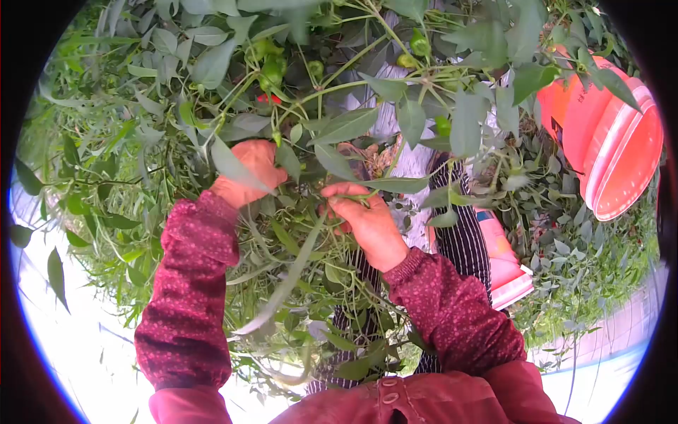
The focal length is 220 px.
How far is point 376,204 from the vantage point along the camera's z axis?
26.0 cm

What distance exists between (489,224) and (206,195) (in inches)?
27.44

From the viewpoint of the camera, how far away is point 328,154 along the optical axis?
7.53 inches

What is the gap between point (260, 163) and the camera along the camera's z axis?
0.818ft

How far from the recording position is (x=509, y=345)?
0.540ft

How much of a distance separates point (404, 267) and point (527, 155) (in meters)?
0.629

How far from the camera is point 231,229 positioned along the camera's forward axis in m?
0.232

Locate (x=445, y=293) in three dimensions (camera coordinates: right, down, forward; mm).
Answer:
(120, 92, 220)

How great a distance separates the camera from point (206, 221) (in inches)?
7.72

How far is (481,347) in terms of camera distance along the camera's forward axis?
0.184 m

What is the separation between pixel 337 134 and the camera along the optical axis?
141 millimetres

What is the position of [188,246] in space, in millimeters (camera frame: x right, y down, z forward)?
(-163, 34, 188)

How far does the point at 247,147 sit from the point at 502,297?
63.7 centimetres

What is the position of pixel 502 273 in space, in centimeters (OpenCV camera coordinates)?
(45.2, 16.7, 47.3)

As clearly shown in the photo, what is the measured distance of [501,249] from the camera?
49.2 cm
